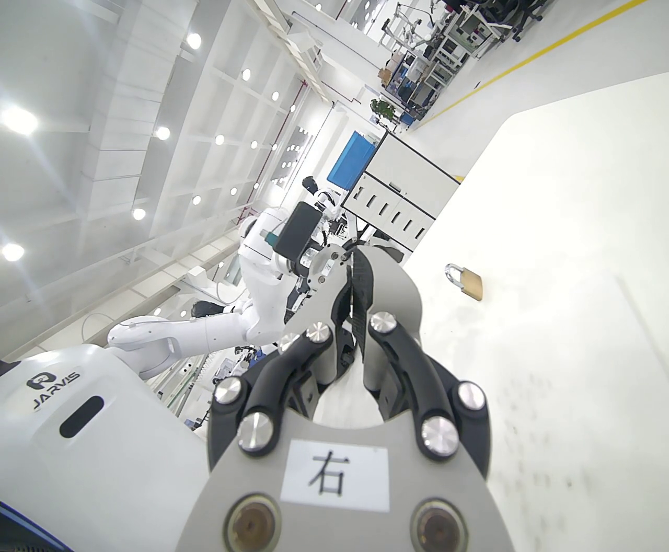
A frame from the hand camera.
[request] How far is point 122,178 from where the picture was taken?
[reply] It's roughly 332.9 cm from the lens.
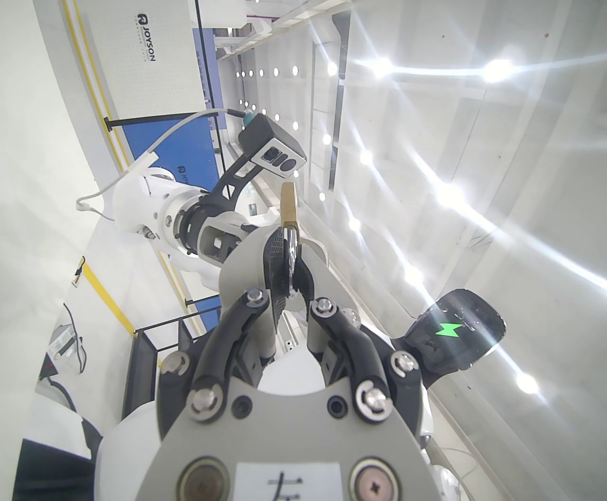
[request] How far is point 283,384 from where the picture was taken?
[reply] It's roughly 45.7 cm from the lens.
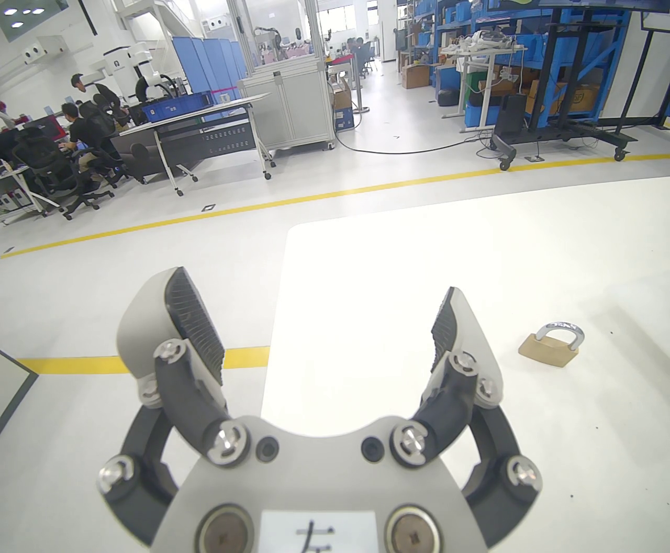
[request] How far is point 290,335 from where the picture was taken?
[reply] It's roughly 34.4 cm from the lens.
